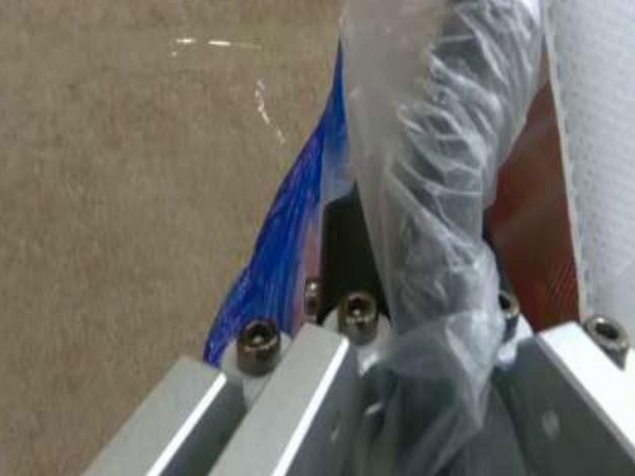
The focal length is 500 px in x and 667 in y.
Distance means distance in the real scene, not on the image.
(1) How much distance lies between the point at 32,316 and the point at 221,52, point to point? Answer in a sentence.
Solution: A string stretched from the point at 32,316 to the point at 221,52 would measure 25.8 cm.
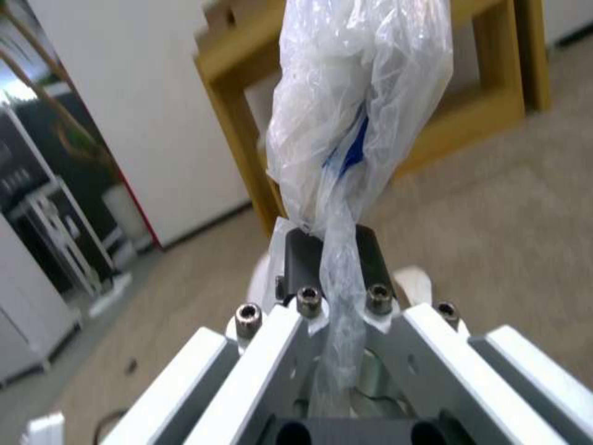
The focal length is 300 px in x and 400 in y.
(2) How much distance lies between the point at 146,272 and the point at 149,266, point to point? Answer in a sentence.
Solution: A string stretched from the point at 146,272 to the point at 149,266 would measure 6.7 cm.
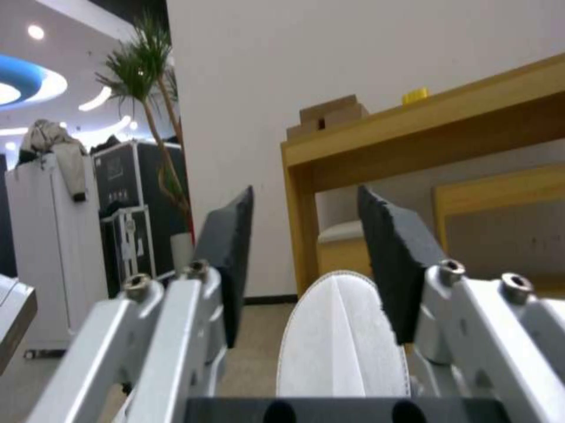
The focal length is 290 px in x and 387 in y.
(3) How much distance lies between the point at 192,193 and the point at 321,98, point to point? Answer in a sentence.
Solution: A string stretched from the point at 192,193 to the point at 321,98 would measure 116.7 cm.
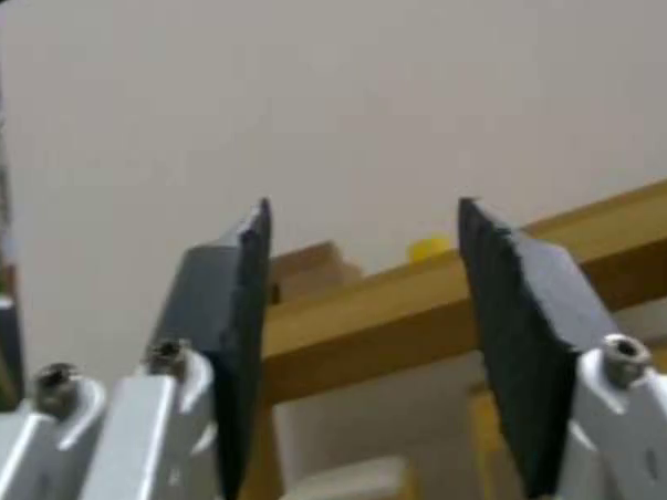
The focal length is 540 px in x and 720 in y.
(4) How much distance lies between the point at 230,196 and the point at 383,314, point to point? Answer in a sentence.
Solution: A string stretched from the point at 230,196 to the point at 383,314 would measure 85.0 cm.
